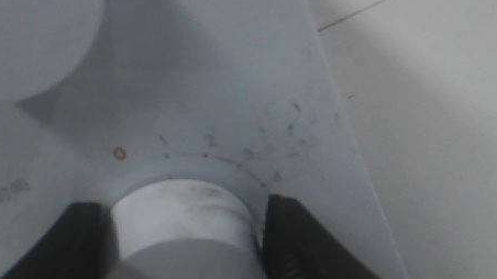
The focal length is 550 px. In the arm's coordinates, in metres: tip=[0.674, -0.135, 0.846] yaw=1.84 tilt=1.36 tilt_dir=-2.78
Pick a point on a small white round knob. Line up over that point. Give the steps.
Small white round knob: at (179, 267)
Where the gripper would land: (179, 239)
Gap right in the picture: about 0.002 m
Gap up in the picture: about -0.012 m
Picture right, in the arm's axes = (cos(yaw), sin(yaw)) = (cos(1.84), sin(1.84)) = (-0.266, 0.964)
Picture up, in the arm's axes = (-sin(yaw), cos(yaw)) = (-0.964, -0.266)
Move = gap right * picture right + gap up * picture up = 0.002 * (-0.266, 0.964) + (-0.012) * (-0.964, -0.266) = (0.011, 0.005) m
Target = tip + move = (0.674, -0.135) + (0.011, 0.005) = (0.685, -0.130) m
Length of the move = sqrt(0.011^2 + 0.005^2) = 0.012 m
Lined up already (within 0.02 m)? 0.012 < 0.02, so yes
